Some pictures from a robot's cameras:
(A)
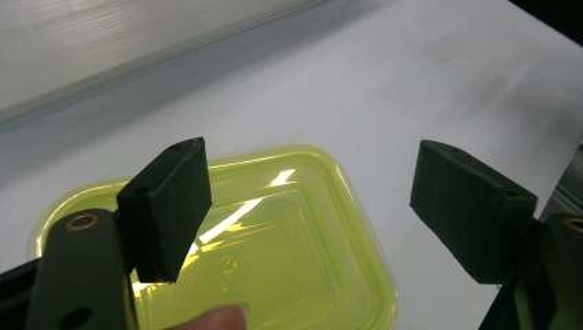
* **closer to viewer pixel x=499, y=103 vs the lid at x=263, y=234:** The lid at x=263, y=234
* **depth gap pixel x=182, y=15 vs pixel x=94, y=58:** 4.2 cm
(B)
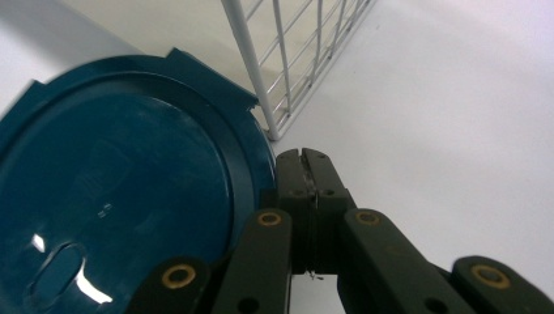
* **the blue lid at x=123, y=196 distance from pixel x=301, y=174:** 6.2 cm
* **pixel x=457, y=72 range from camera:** 18.7 cm
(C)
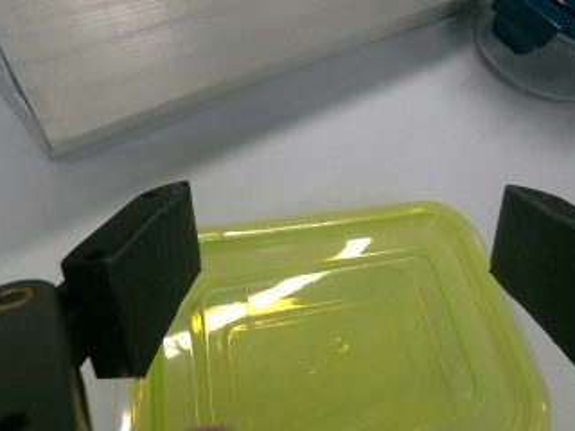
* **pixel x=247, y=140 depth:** 25.1 cm
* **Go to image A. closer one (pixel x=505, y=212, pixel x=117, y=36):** Pixel x=505, y=212
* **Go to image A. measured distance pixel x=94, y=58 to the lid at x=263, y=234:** 18.7 cm
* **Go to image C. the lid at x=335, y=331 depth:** 19.6 cm
